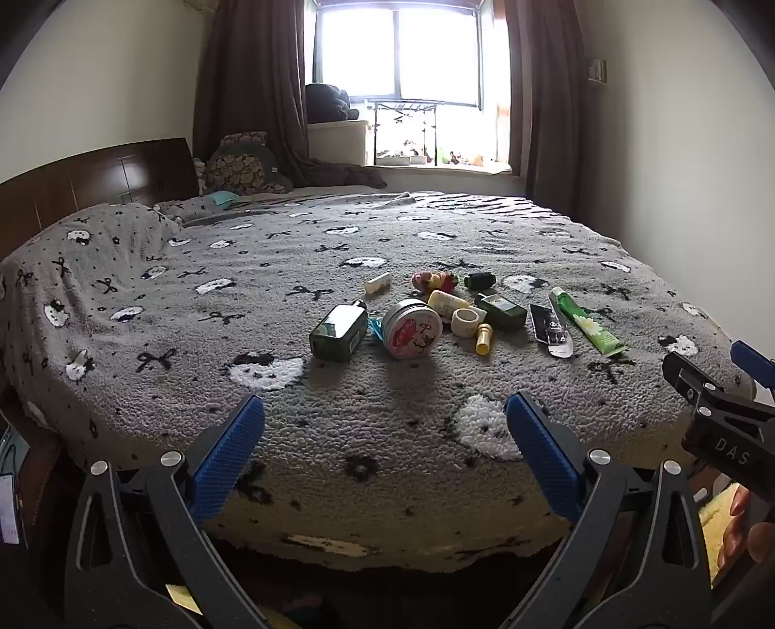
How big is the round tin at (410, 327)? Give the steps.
True span: about 6.7 cm
Endpoints: (389, 354), (429, 306)
Span in pixels = sqrt((429 - 389)^2 + (354 - 306)^2) = 62 px
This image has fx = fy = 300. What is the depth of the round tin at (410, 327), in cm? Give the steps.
Depth = focal length * true span / span in pixels = 300 * 6.7 / 62 = 32.4 cm
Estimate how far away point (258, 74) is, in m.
1.25
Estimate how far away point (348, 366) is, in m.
0.32
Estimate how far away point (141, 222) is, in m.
0.68
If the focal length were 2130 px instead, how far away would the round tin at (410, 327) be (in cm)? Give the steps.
Depth = focal length * true span / span in pixels = 2130 * 6.7 / 62 = 230.2 cm
